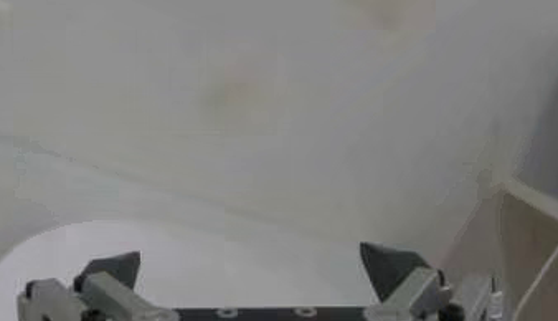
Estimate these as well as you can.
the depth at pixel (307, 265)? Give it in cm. 64.7 cm
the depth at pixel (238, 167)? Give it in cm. 73.6 cm
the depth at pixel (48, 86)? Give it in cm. 67.3 cm
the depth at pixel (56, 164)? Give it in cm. 65.6 cm
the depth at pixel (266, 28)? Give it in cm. 70.3 cm
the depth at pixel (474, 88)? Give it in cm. 76.6 cm
